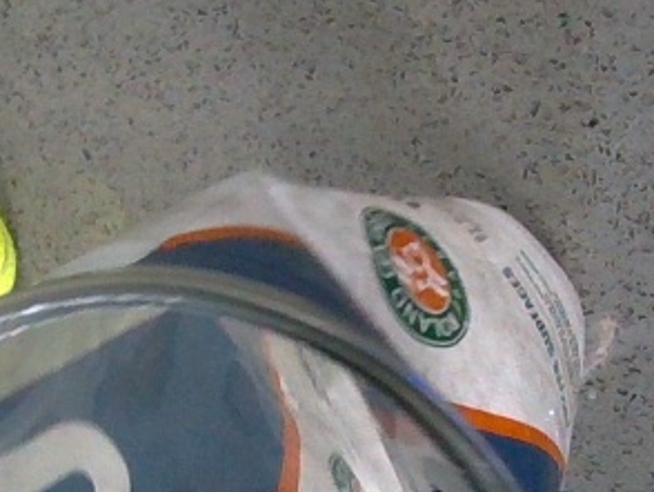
Where along the depth axis is point (590, 490), counting from the camera (meters)?

About 0.267 meters.

Please report the distance between the lens and point (281, 103). [meters]

About 0.306 meters.

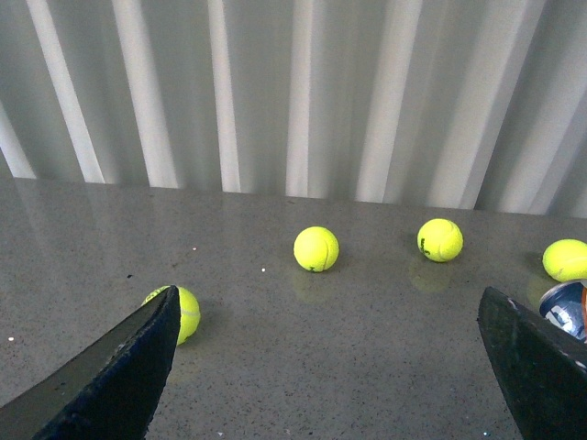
Where along the depth axis is point (235, 346), counting from the camera (meters)?

About 0.431 meters.

Please report the distance between the lens and point (174, 276). [meters]

About 0.534 meters.

